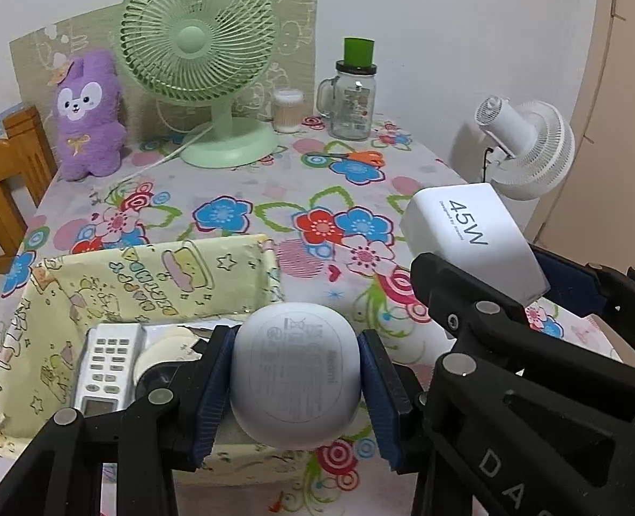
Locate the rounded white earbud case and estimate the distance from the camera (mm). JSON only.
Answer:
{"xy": [297, 374], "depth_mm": 100}

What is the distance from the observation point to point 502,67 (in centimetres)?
71.9

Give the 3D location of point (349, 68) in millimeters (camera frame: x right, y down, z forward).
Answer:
(58, -313, 483)

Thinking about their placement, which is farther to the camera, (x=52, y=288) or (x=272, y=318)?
(x=52, y=288)

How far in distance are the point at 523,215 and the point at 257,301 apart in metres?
1.366

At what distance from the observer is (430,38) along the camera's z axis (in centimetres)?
61.1

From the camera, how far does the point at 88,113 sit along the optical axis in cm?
39.7

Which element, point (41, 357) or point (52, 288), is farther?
point (52, 288)

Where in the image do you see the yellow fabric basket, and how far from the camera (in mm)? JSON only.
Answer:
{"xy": [160, 277], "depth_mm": 229}

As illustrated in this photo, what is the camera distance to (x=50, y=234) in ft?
1.161

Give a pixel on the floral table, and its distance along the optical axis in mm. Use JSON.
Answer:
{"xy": [235, 197], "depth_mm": 429}

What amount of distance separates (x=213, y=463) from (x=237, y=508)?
0.100 metres

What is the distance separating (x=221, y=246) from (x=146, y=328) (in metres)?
0.112

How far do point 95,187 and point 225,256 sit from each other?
0.377 metres

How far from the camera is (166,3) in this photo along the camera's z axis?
0.888ft

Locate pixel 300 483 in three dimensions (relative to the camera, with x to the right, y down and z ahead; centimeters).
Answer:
(-0.9, 16.1, 19.6)

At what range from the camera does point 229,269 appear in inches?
9.41

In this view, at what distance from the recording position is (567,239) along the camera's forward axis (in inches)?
42.45

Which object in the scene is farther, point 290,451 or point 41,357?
point 41,357

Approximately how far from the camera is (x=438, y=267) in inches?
4.24
